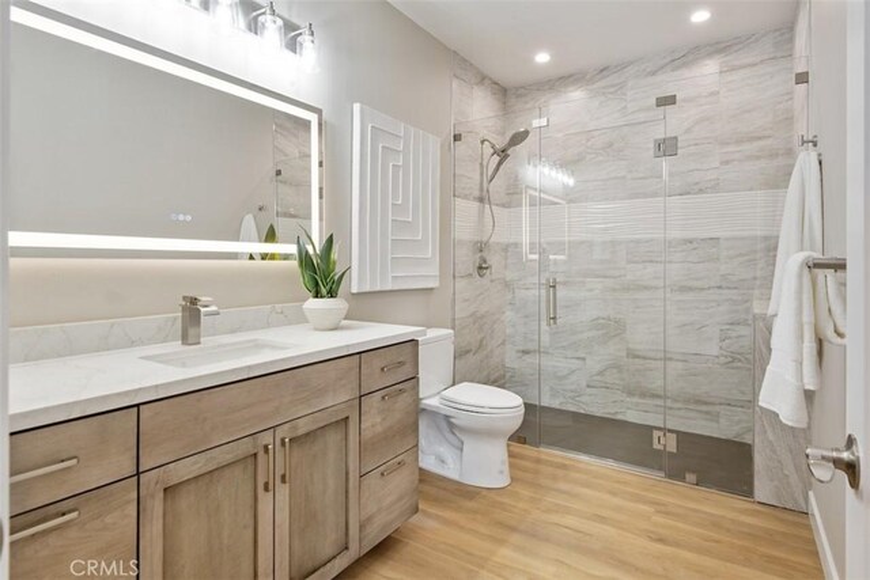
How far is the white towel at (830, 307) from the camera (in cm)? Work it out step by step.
Edge pixels: (827, 270), (833, 344)
Real size ≈ 23.1 cm
Size in pixels = √((833 - 827)² + (344 - 270)²) = 74 px
Focal length ≈ 470 px
Depth = focal length · real size / size in pixels = 470 · 23.1 / 74 = 146.7 cm
